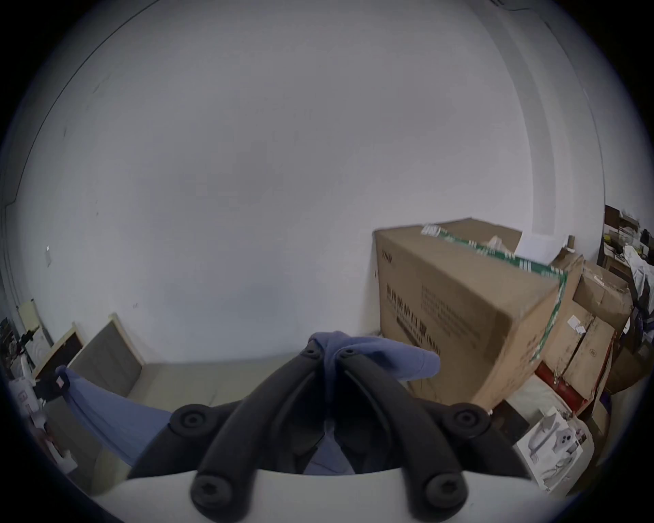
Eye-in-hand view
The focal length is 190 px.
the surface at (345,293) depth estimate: 827 mm
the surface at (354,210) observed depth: 721 mm
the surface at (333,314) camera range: 851 mm
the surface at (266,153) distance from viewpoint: 604 mm
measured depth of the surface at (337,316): 857 mm
